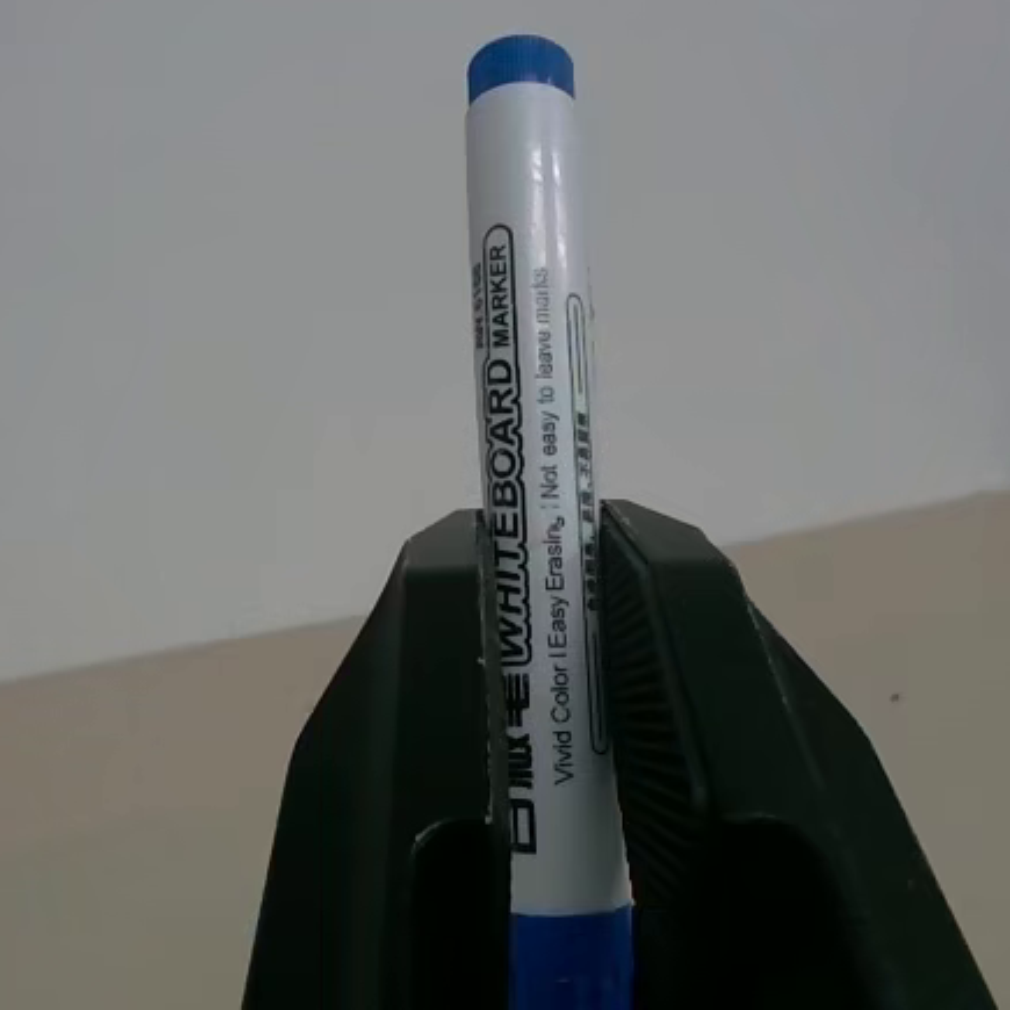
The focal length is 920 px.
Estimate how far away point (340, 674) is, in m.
0.071
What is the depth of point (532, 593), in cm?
8.8
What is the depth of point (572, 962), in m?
0.083
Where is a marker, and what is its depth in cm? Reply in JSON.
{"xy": [532, 300], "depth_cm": 9.4}
